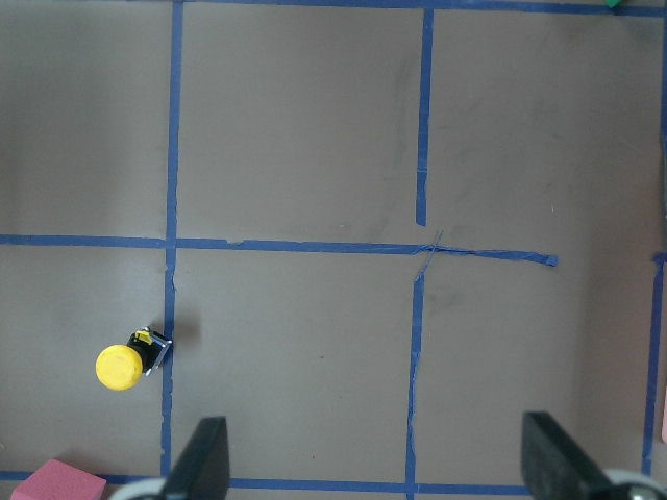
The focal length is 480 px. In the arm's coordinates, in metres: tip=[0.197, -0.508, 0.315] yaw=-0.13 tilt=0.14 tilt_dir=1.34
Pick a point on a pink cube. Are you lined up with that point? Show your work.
Pink cube: pixel (56, 479)
Going straight down, the gripper lands at: (347, 320)
Gap right in the picture ≈ -0.269 m
Gap up in the picture ≈ -0.136 m
Picture right, in the arm's axes = (cos(yaw), sin(yaw)) = (cos(-0.13), sin(-0.13)) = (0.992, -0.130)
Picture up, in the arm's axes = (-sin(yaw), cos(yaw)) = (0.130, 0.992)
Move = gap right · picture right + gap up · picture up = -0.269 · (0.992, -0.130) + (-0.136) · (0.130, 0.992) = (-0.285, -0.100) m
Goal = tip + move = (0.197, -0.508) + (-0.285, -0.100) = (-0.088, -0.608) m
Length of the move = √((-0.285)² + (-0.100)²) = 0.302 m
Lined up (within 0.02 m)? 0.302 ≥ 0.02, so no
